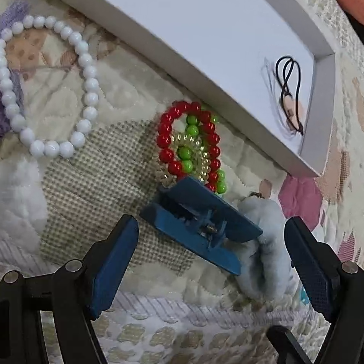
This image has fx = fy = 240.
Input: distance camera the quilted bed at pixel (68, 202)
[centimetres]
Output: 13.1cm.
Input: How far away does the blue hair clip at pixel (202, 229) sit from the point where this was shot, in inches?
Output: 5.3in.
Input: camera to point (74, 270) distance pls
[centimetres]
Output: 7.7cm.
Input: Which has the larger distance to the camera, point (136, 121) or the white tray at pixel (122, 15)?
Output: Point (136, 121).
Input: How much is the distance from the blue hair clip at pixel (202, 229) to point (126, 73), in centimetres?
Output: 11.5cm.
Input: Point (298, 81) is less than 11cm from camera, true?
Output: No.
